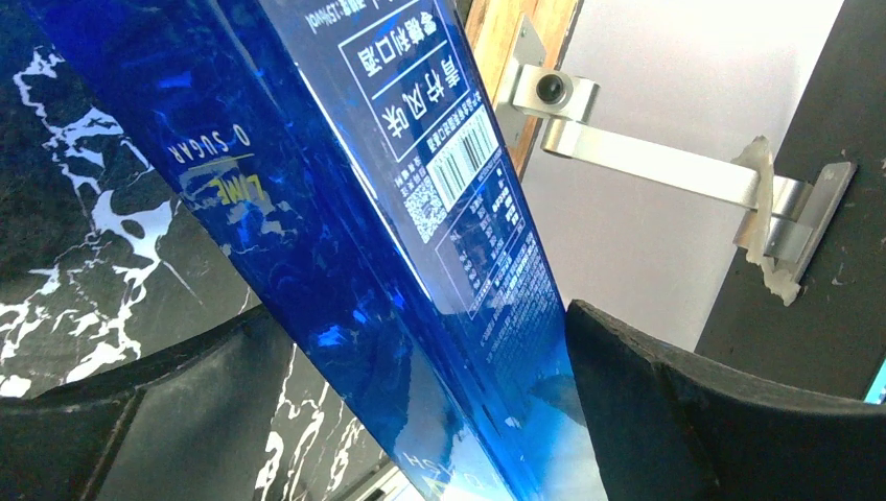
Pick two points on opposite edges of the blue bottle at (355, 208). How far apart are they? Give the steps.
Real size ≈ 7.1 cm
Edge pixels: (255, 290), (487, 101)
Apparent size = √((487 - 255)² + (290 - 101)²) = 299 px
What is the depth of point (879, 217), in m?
0.28
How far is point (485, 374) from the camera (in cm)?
11.0
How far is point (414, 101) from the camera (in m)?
0.09
